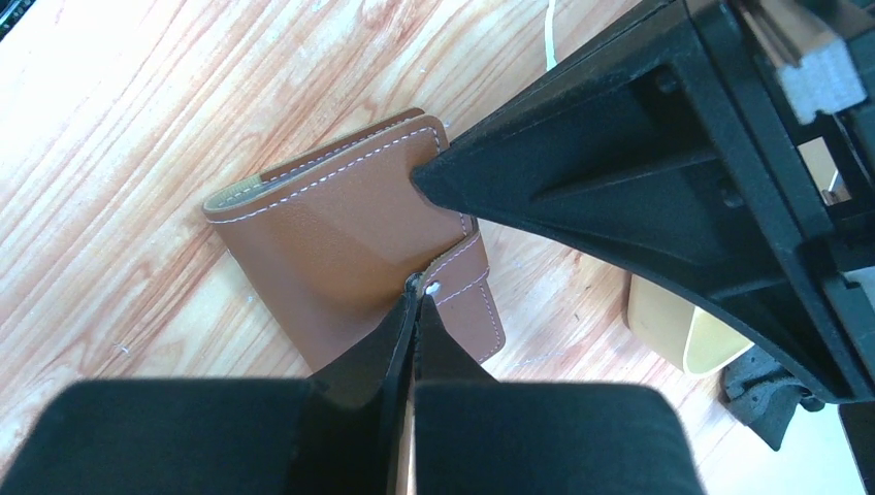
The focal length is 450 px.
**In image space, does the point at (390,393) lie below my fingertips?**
yes

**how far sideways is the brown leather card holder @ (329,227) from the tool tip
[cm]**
left by 2.5 centimetres

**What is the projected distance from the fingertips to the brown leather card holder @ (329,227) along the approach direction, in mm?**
~7 millimetres

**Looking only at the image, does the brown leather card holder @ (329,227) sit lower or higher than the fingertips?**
higher

